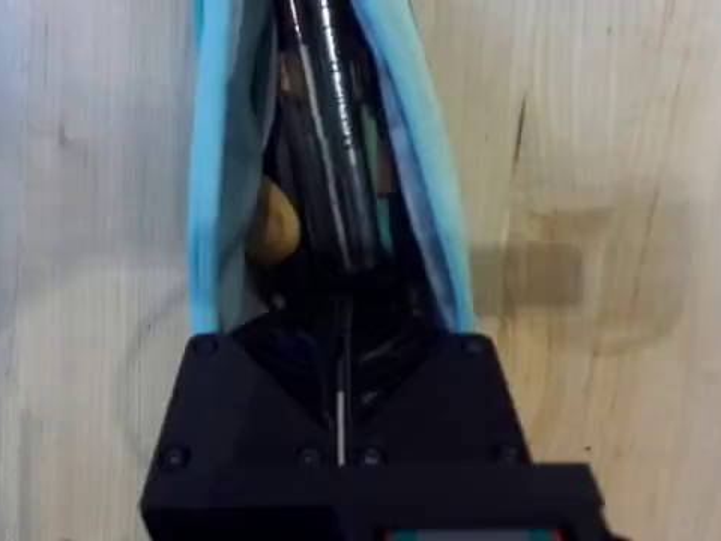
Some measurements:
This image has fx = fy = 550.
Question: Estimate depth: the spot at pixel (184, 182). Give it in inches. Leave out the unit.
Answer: 10.0

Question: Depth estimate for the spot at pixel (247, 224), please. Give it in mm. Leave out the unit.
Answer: 205

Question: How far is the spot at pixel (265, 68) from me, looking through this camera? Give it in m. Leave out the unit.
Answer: 0.203

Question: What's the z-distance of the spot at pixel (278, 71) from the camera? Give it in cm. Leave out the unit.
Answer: 21.1

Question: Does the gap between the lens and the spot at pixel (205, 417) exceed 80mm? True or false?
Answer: True

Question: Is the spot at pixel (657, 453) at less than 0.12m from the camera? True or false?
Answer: False

